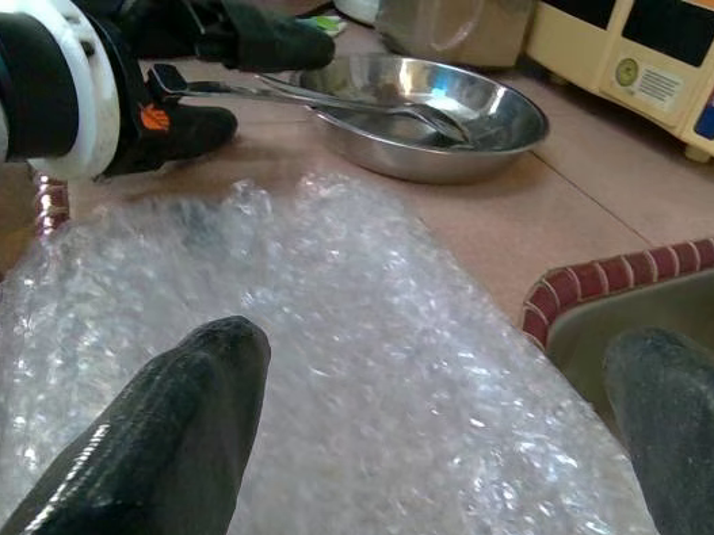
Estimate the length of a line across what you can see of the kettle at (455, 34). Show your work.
Physical size ≈ 13.0 cm
Opposite edges: (381, 34), (525, 34)
Size in pixels = 525 - 381 = 144 px
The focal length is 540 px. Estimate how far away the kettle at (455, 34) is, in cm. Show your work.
Distance from the camera = focal length × physical size / size in pixels = 540 × 13.0 / 144 = 48.8 cm
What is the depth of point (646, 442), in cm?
8.6
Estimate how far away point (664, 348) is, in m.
0.09
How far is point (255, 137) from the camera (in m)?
0.33
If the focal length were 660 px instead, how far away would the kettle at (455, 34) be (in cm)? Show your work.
Distance from the camera = focal length × physical size / size in pixels = 660 × 13.0 / 144 = 59.6 cm
